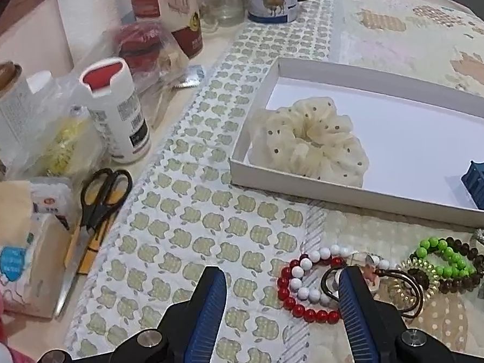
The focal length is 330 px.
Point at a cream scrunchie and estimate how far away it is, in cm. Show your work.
Pixel: (308, 140)
Edges: (253, 122), (362, 147)
Apparent size = sqrt((362 - 253)^2 + (147 - 122)^2) = 112 px
True size: about 11.0 cm
Distance from the camera = focal length * true size / apparent size = 330 * 11.0 / 112 = 32.4 cm
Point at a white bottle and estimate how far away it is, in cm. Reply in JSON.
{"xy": [113, 99], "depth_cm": 28.0}
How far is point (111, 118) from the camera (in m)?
0.292
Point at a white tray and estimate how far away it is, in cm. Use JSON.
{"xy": [419, 133], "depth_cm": 38.4}
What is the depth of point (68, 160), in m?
0.295
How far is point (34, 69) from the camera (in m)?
0.319
